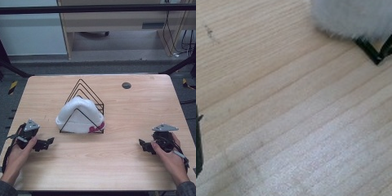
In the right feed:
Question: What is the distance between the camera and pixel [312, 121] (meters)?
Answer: The camera is 0.130 meters from pixel [312, 121].

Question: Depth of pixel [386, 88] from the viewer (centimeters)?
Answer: Looks like 13.7 centimeters.

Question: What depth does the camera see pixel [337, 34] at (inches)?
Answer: It's roughly 5.8 inches from the lens.

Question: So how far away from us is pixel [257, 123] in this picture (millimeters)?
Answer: It's 130 millimeters away.

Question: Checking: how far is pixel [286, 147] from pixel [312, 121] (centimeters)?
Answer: Best guess: 1.7 centimeters.

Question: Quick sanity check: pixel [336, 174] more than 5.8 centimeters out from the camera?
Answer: yep

